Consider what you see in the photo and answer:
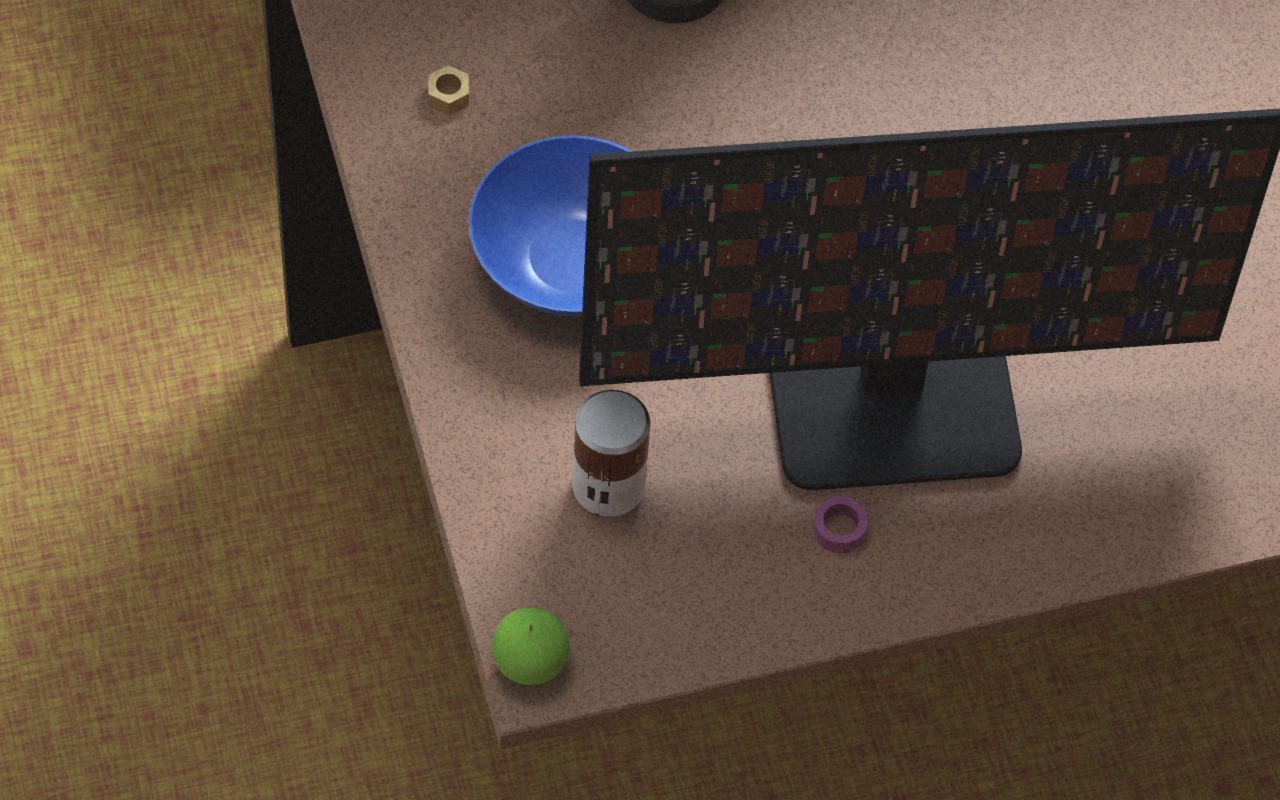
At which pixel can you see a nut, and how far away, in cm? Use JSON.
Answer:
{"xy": [452, 80], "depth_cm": 376.1}

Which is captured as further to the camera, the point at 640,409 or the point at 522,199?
the point at 522,199

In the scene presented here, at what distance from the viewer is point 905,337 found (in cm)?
349.8

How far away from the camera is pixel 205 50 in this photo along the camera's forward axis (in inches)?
189.15

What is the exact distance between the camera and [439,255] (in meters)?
3.672

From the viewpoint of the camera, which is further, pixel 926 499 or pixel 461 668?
pixel 461 668

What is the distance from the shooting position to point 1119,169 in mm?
3295

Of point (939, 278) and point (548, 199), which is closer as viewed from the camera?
point (939, 278)

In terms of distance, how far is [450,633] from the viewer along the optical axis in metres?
4.413

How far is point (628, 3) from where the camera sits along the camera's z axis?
12.555ft

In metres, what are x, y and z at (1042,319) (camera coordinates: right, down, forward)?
(0.358, -0.072, 3.496)

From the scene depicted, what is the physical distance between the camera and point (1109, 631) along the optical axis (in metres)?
4.445

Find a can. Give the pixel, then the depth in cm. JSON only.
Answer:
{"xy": [610, 453], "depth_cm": 343.4}

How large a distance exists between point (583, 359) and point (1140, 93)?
675 millimetres

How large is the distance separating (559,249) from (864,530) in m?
0.409

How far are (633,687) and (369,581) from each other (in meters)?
1.036

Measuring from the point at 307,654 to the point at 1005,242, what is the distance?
129.6 centimetres

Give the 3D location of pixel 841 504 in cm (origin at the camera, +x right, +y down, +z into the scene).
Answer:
(18.1, 9.4, 353.2)

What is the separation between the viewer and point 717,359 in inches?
137.67
